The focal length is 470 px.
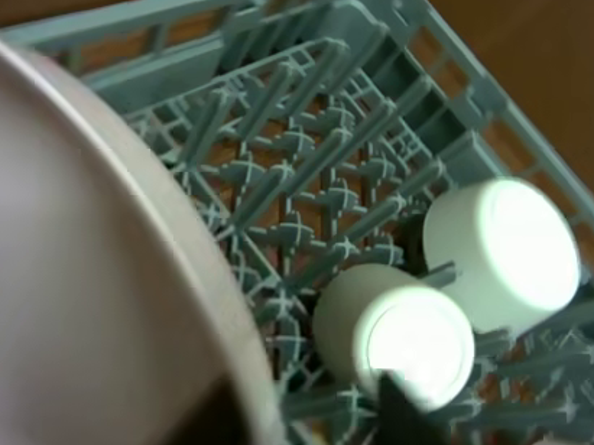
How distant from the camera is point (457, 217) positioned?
31.2 cm

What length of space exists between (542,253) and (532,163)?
89 millimetres

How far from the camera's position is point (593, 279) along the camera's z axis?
0.37 meters

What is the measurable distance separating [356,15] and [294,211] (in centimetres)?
17.2

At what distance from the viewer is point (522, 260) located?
0.29 m

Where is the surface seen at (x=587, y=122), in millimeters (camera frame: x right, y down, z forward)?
(279, -96, 439)

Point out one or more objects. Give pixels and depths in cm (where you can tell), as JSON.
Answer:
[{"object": "rack", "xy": [327, 152], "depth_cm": 28.6}, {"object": "dish", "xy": [22, 253]}]

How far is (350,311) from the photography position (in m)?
0.22

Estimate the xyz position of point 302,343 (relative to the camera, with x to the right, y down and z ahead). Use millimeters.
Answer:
(4, 71, 278)

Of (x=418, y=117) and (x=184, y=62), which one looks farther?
(x=418, y=117)

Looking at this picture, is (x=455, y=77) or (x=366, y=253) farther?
(x=455, y=77)

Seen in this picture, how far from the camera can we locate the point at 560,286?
0.997 ft

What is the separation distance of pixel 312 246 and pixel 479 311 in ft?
0.39

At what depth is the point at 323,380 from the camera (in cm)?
28.0

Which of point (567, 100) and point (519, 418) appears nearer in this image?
point (519, 418)

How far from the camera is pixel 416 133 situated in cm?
39.4

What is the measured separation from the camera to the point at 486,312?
308mm

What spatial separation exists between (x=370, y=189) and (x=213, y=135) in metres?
0.14
